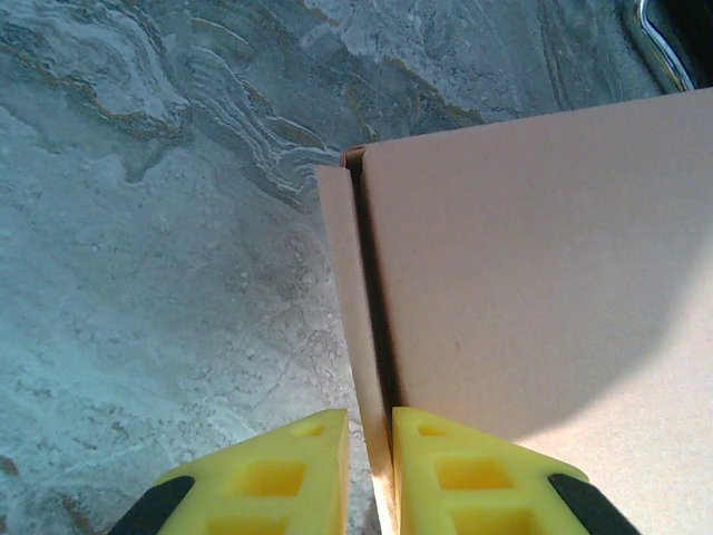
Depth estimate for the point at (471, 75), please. Roughly 15.2 cm from the viewpoint.
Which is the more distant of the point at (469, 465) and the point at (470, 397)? I'd go with the point at (470, 397).
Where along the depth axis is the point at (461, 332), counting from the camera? 10.3 cm.
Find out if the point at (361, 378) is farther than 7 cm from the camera Yes
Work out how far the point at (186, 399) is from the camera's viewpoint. It's roughly 10.2 cm from the lens.
